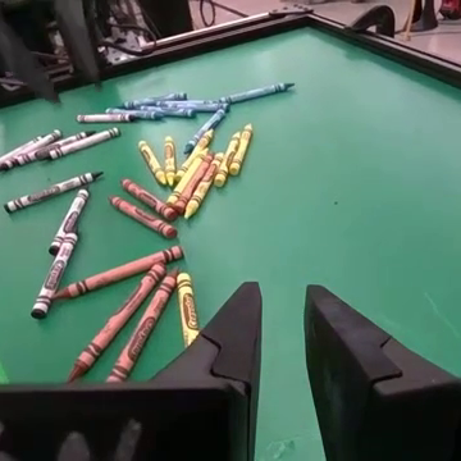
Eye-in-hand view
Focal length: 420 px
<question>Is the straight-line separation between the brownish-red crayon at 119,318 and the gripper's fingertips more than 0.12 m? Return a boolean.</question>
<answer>true</answer>
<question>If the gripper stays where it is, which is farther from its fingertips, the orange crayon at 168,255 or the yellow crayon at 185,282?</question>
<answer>the orange crayon</answer>
